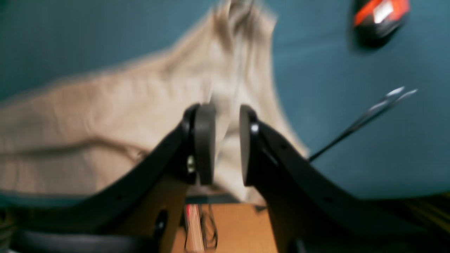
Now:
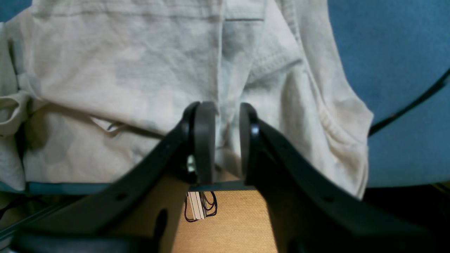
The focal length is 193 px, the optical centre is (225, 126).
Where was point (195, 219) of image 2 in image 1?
[195, 251]
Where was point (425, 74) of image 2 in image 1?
[336, 125]
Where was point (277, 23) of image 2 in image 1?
[246, 95]
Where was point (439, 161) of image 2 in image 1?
[354, 180]
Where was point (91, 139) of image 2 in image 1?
[124, 165]
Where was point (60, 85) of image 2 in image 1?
[111, 128]
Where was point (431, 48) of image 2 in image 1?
[338, 110]
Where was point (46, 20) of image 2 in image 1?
[106, 88]
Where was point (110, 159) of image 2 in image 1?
hidden
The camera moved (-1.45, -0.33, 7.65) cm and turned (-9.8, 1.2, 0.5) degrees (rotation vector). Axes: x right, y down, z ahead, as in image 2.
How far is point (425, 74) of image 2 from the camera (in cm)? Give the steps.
Match in image 1: (336, 125)
Lens distortion: small
Without the rotation = (336, 125) rotated by (9.8, -1.2, -0.5) degrees = (332, 91)
Parallax in x = 332 - 425 = -93 px
Pixels from centre = 332 - 225 = 107 px
Depth = (focal length × move right - pixels from centre × move ahead) / parallax = (193 × (-1.45) - 107 × 7.65) / (-93) = (-279.85 - 818.55) / (-93) = -1098.4 / (-93) = 11.8 cm
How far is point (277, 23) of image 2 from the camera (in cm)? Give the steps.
Match in image 1: (246, 95)
Lens distortion: small
Without the rotation = (246, 95) rotated by (9.8, -1.2, -0.5) degrees = (242, 60)
Parallax in y = 60 - 23 = 37 px
Pixels from centre = 60 - 126 = -66 px
Depth = (focal length × move down - pixels from centre × move ahead) / parallax = (193 × (-0.33) - (-66) × 7.65) / 37 = (-63.69 - (-504.9)) / 37 = 441.21 / 37 = 11.9 cm
